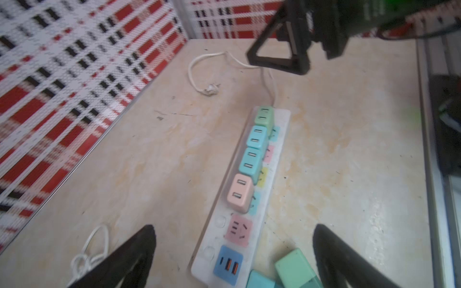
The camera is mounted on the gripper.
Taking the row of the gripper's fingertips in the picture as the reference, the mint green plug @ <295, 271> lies below it.
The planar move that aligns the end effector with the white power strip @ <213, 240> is 0.03m to the left and 0.14m down.
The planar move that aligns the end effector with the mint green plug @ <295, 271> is 0.08m to the right and 0.14m down.
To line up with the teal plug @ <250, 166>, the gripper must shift right.
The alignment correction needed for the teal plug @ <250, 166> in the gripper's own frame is 0.03m to the right and 0.05m down.
